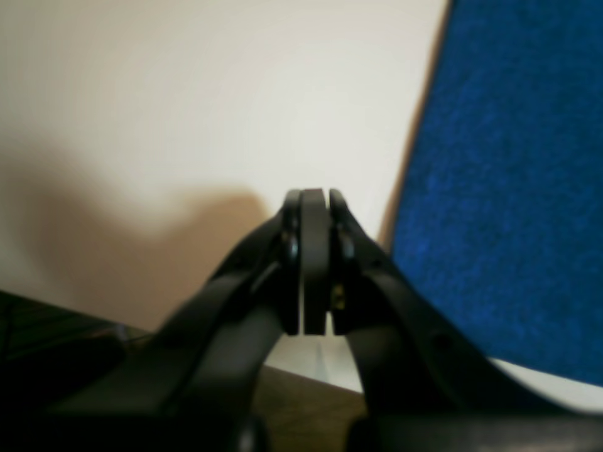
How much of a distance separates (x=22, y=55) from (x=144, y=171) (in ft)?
0.356

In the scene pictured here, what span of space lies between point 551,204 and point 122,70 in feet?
0.703

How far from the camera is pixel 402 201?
145 millimetres

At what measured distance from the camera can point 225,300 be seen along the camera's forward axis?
7.3 centimetres

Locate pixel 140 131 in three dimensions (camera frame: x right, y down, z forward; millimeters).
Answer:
(-83, -49, 178)

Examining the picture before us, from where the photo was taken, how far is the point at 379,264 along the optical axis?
0.282 feet

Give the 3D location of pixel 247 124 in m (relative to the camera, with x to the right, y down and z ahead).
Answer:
(-0.025, -0.048, 0.164)

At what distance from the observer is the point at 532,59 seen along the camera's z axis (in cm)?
13.7

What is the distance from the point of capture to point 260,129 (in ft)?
0.534

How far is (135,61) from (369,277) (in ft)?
0.572

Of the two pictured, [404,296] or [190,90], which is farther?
[190,90]

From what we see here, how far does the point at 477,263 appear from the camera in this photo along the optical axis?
0.139m

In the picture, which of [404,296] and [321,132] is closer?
[404,296]

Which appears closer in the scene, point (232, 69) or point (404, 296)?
point (404, 296)

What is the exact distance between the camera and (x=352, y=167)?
5.98 inches

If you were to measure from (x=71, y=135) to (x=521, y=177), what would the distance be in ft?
0.729

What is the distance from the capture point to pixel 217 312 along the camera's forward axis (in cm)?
7.0

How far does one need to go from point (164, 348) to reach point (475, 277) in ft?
0.407

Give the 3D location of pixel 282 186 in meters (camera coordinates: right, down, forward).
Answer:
(-0.008, -0.018, 0.159)

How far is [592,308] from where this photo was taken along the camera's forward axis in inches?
5.03

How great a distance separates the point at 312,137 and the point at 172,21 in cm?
9.9
